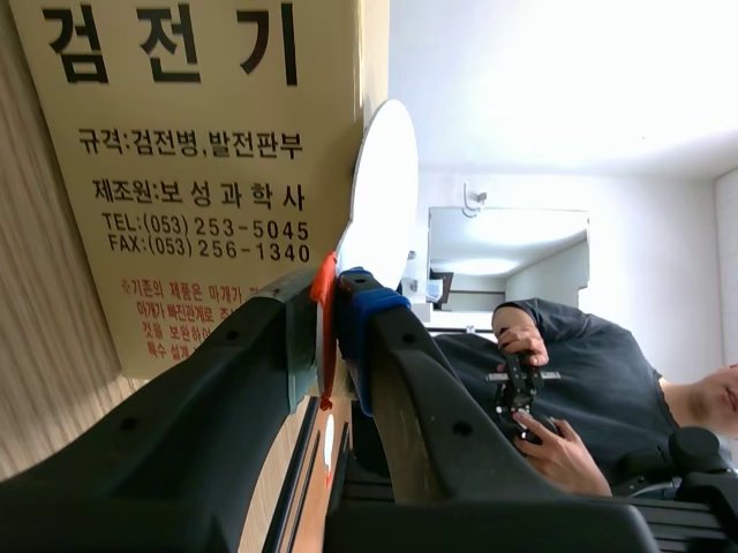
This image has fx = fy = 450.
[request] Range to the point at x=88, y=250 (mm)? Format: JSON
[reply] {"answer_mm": 161}
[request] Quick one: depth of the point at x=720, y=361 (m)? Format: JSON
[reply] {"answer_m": 2.44}
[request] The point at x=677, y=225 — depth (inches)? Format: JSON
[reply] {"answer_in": 101}
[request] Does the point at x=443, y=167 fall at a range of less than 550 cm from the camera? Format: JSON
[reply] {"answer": true}
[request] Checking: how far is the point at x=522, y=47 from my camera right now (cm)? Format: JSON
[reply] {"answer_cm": 162}
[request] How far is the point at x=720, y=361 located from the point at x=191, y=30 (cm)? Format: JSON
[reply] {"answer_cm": 307}
